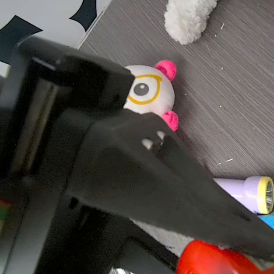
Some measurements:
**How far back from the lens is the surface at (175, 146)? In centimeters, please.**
approximately 13.2cm

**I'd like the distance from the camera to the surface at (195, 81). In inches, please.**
approximately 18.9in

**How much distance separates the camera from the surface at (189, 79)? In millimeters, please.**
approximately 487mm

